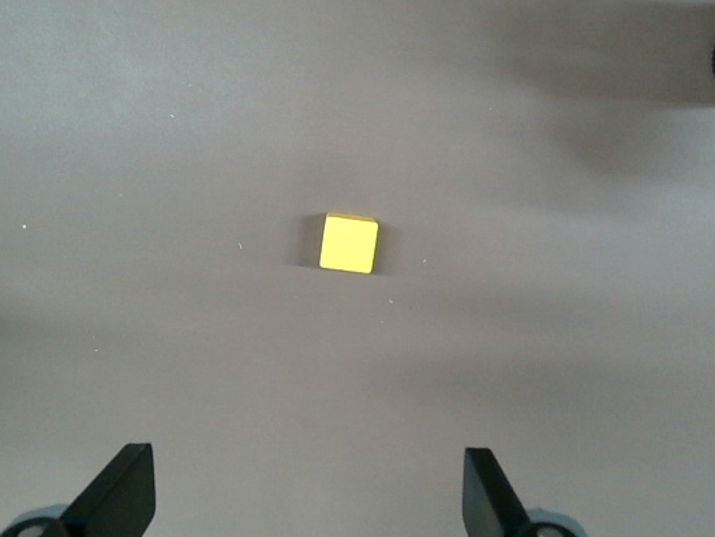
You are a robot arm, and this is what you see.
Report the depth value at the yellow block at pixel <349, 241>. (Unit: inches)
About 19.7 inches.

Say the depth of the spot at pixel <550, 376>. (Unit: inches)
About 23.2 inches.

What is the distance between the camera and the spot at pixel <113, 399>? (Unit: inches)
About 22.6 inches.

Guess how far the spot at pixel <545, 238> is from the lens. (Unit: inches)
About 22.0 inches.

Find the depth of the spot at pixel <663, 155>. (Unit: inches)
About 21.5 inches.

Estimate the real-world distance between the yellow block at pixel <349, 241> and the spot at pixel <663, 155>. (Unit: inches)
About 13.3 inches.

